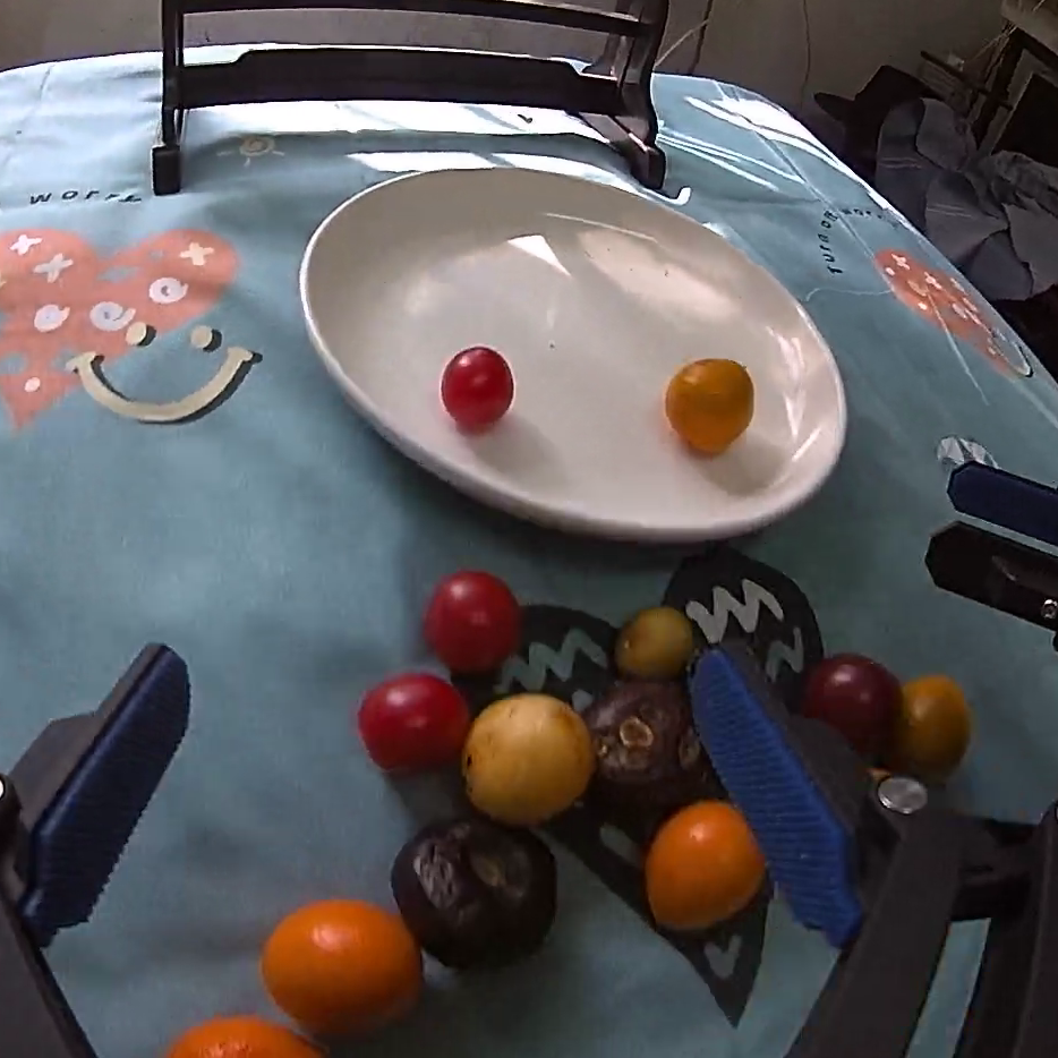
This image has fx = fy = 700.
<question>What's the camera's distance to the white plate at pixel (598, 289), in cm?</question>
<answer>35.8 centimetres</answer>
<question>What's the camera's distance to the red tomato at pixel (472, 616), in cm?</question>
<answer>20.4 centimetres</answer>
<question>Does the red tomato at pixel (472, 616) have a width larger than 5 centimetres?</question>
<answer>no</answer>
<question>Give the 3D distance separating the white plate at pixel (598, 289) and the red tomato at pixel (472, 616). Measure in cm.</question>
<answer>22.0 centimetres</answer>
